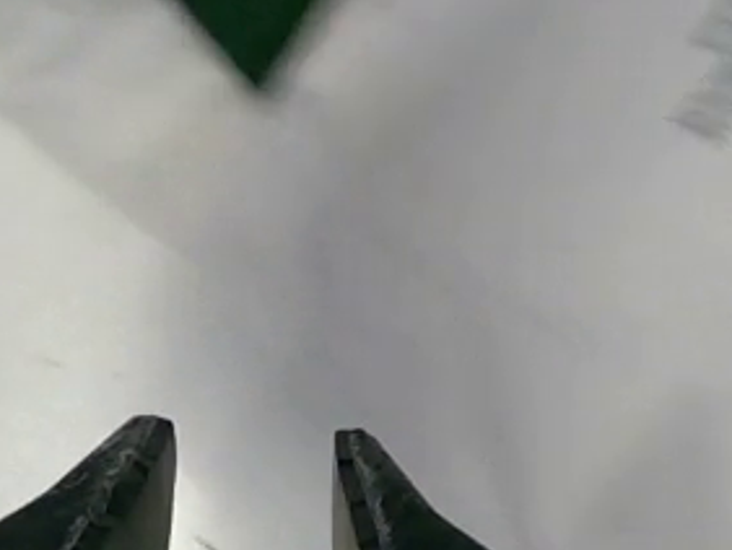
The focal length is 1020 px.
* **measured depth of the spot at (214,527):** 0.265 m.
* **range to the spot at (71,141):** 0.267 m.
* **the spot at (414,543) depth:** 0.096 m.
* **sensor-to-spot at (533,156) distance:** 0.276 m.
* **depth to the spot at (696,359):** 0.277 m.
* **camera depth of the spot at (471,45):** 0.276 m.
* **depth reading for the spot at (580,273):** 0.276 m.
